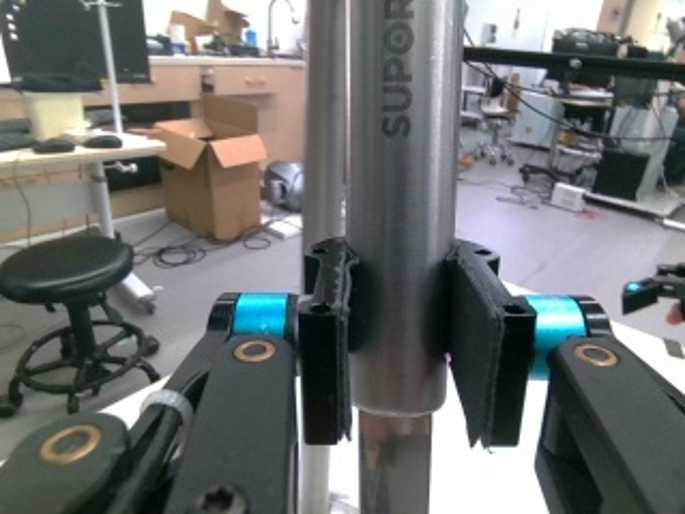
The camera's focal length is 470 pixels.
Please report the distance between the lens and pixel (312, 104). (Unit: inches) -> Roughly 7.7 inches
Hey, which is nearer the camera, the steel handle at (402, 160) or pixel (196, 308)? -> The steel handle at (402, 160)
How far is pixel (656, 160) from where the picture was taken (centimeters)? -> Roughly 343.0 centimeters
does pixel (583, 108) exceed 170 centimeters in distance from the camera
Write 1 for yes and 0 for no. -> 1
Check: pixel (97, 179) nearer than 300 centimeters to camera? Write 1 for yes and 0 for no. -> 1
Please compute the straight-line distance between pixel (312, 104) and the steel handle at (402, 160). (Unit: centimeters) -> Roughly 12.1 centimeters
